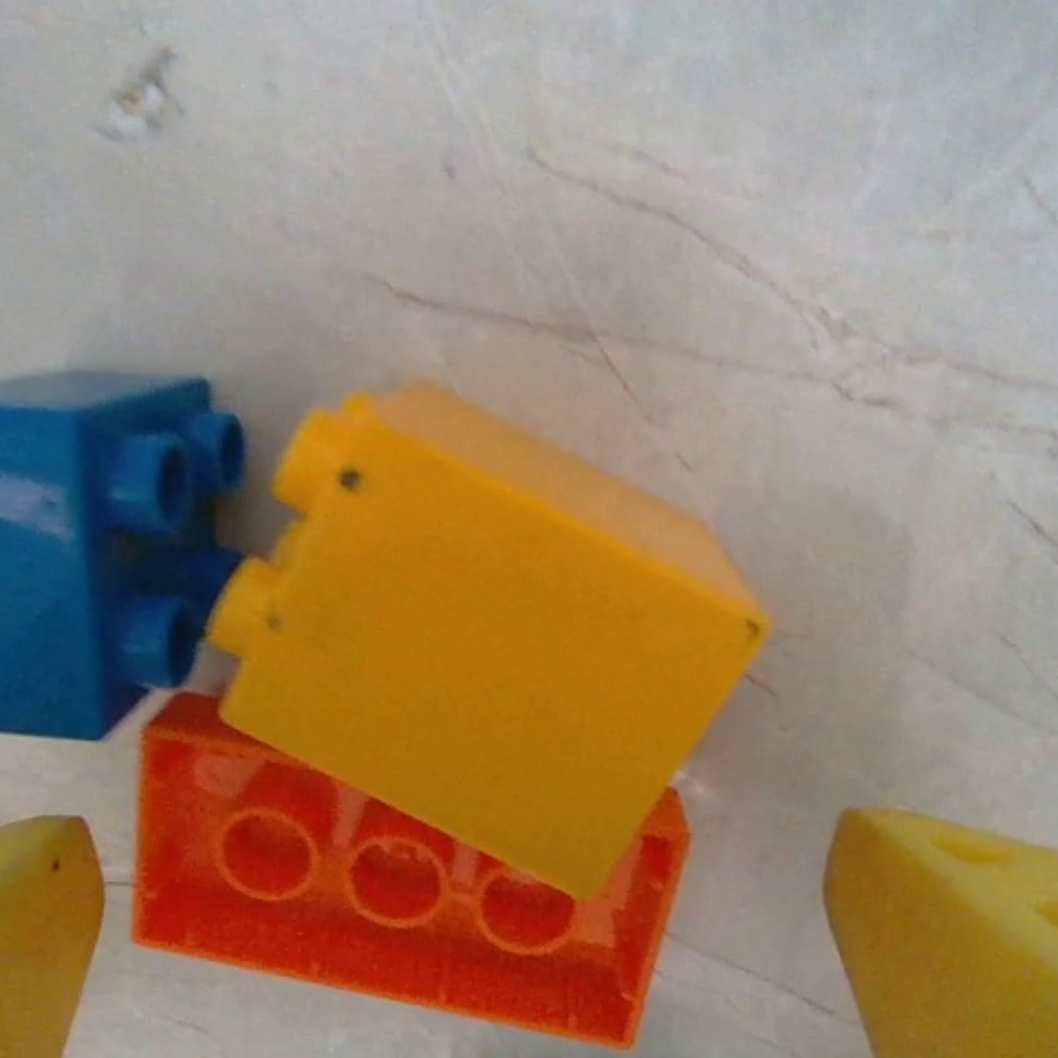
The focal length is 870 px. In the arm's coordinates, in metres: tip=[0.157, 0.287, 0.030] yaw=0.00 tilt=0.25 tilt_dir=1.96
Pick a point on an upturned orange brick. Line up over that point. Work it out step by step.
Upturned orange brick: pixel (402, 893)
Spot straight below the gripper: (462, 840)
Gap right in the picture: about -0.007 m
Gap up in the picture: about -0.011 m
Picture right, in the arm's axes = (cos(yaw), sin(yaw)) = (cos(0.00), sin(0.00)) = (1.000, 0.000)
Picture up, in the arm's axes = (-sin(yaw), cos(yaw)) = (0.000, 1.000)
Move = gap right * picture right + gap up * picture up = -0.007 * (1.000, 0.000) + (-0.011) * (0.000, 1.000) = (-0.007, -0.011) m
New position = tip + move = (0.157, 0.287) + (-0.007, -0.011) = (0.150, 0.276) m
Distance to move = sqrt((-0.007)^2 + (-0.011)^2) = 0.013 m
Lined up before the move (within 0.02 m)? 0.013 < 0.02, so yes
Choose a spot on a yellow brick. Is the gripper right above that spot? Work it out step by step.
Yellow brick: pixel (490, 629)
Spot straight below the gripper: (462, 840)
Gap right in the picture: about 0.004 m
Gap up in the picture: about 0.029 m
Picture right, in the arm's axes = (cos(yaw), sin(yaw)) = (cos(0.00), sin(0.00)) = (1.000, 0.000)
Picture up, in the arm's axes = (-sin(yaw), cos(yaw)) = (0.000, 1.000)
Move = gap right * picture right + gap up * picture up = 0.004 * (1.000, 0.000) + 0.029 * (0.000, 1.000) = (0.004, 0.029) m
New position = tip + move = (0.157, 0.287) + (0.004, 0.029) = (0.161, 0.316) m
Distance to move = sqrt(0.004^2 + 0.029^2) = 0.029 m
Lined up (within 0.02 m)? 0.029 >= 0.02, so no
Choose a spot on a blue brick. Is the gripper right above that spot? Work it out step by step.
Blue brick: pixel (27, 554)
Spot straight below the gripper: (462, 840)
Gap right in the picture: about -0.037 m
Gap up in the picture: about 0.036 m
Picture right, in the arm's axes = (cos(yaw), sin(yaw)) = (cos(0.00), sin(0.00)) = (1.000, 0.000)
Picture up, in the arm's axes = (-sin(yaw), cos(yaw)) = (0.000, 1.000)
Move = gap right * picture right + gap up * picture up = -0.037 * (1.000, 0.000) + 0.036 * (0.000, 1.000) = (-0.037, 0.036) m
New position = tip + move = (0.157, 0.287) + (-0.037, 0.036) = (0.120, 0.323) m
Distance to move = sqrt((-0.037)^2 + 0.036^2) = 0.052 m
Lined up (within 0.02 m)? 0.052 >= 0.02, so no
